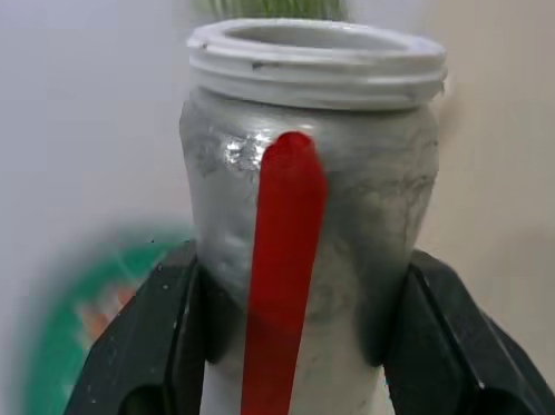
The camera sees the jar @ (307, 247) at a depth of 6.5 cm.
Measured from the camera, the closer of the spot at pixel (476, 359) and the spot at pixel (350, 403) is the spot at pixel (476, 359).
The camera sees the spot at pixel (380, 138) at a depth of 6.5 cm.
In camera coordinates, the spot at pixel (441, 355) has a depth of 6.5 cm.
